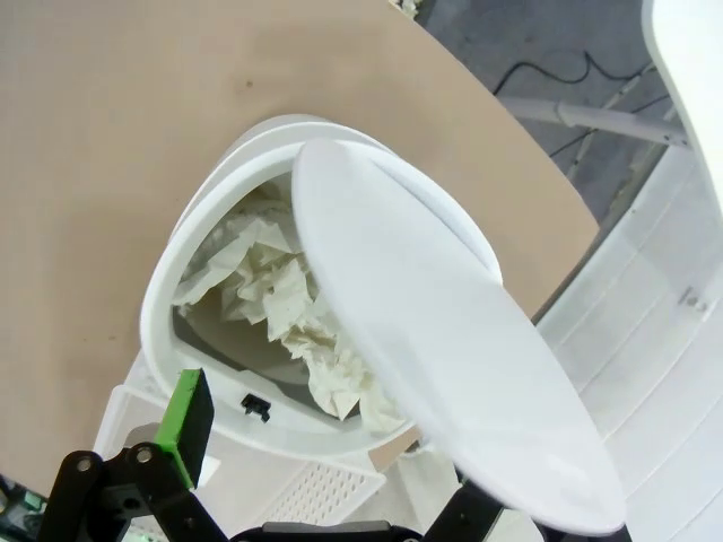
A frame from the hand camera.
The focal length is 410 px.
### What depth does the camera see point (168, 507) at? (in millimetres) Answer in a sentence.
Point (168, 507) has a depth from the camera of 72 millimetres.

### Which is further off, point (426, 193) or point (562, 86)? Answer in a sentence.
Comparing how far point (426, 193) and point (562, 86) are from the camera, the farther is point (562, 86).

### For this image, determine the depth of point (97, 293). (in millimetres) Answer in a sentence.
The distance from the camera to point (97, 293) is 255 millimetres.

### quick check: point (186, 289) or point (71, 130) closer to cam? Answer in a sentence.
Looking at point (186, 289) and point (71, 130), what sits nearer the lens is point (186, 289).

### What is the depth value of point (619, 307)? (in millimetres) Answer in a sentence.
From the viewpoint of this photo, point (619, 307) is 1230 millimetres away.

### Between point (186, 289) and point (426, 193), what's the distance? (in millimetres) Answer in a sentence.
Point (186, 289) and point (426, 193) are 93 millimetres apart.

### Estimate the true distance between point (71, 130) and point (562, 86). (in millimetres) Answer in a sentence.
A straight line from point (71, 130) to point (562, 86) would be 1390 millimetres long.

